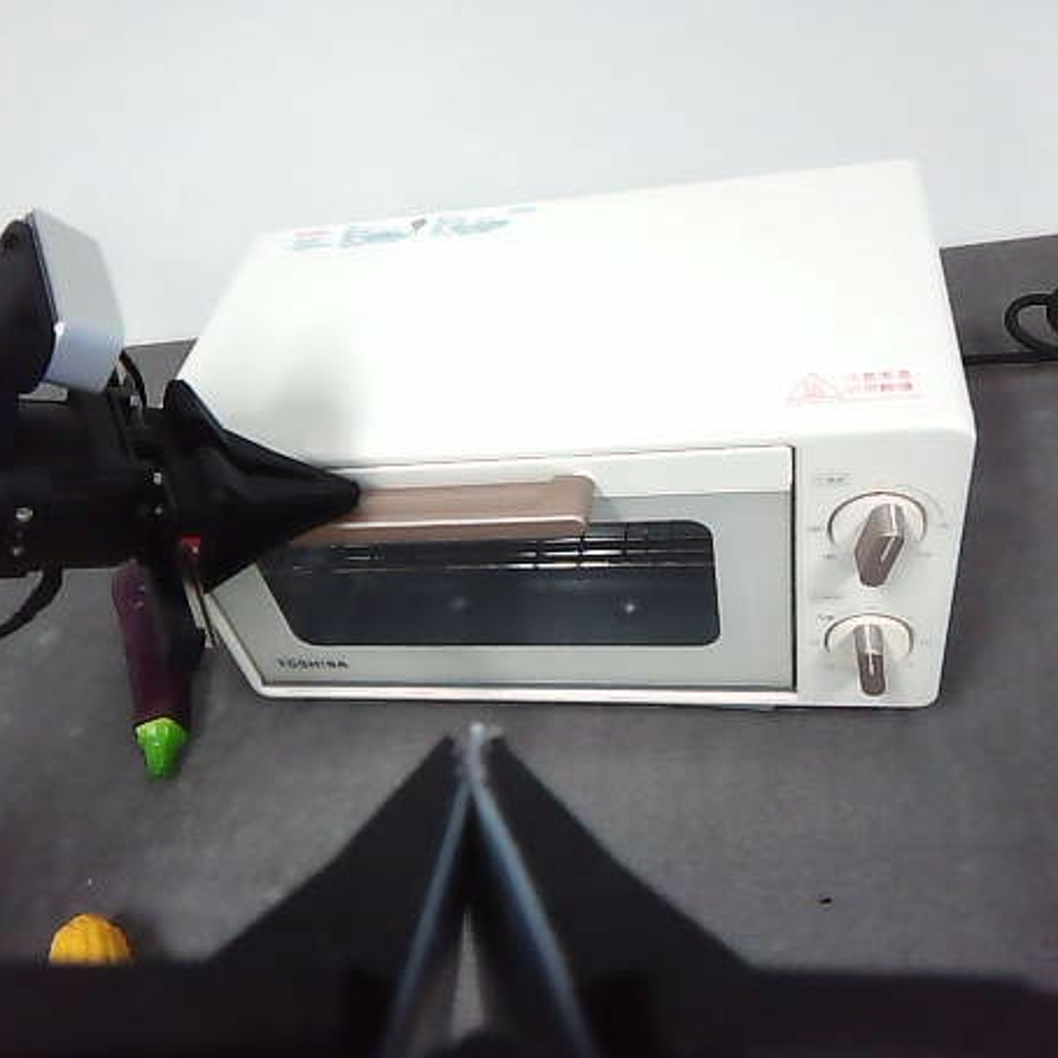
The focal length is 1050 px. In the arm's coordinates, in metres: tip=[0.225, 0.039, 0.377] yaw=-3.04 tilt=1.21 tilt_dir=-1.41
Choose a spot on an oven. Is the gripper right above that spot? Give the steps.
Oven: at (649, 327)
Spot straight below the gripper: below the picture
Error right in the picture ~ 0.053 m
Error up in the picture ~ 0.334 m
Picture right, in the arm's axes = (cos(yaw), sin(yaw)) = (cos(-3.04), sin(-3.04)) = (-0.995, -0.101)
Picture up, in the arm's axes = (-sin(yaw), cos(yaw)) = (0.101, -0.995)
Move = error right * picture right + error up * picture up = 0.053 * (-0.995, -0.101) + 0.334 * (0.101, -0.995) = (-0.019, -0.338) m
Goal = tip + move = (0.225, 0.039) + (-0.019, -0.338) = (0.206, -0.299) m
Length of the move = sqrt((-0.019)**2 + (-0.338)**2) = 0.339 m
Lined up (within 0.02 m)? 0.339 >= 0.02, so no
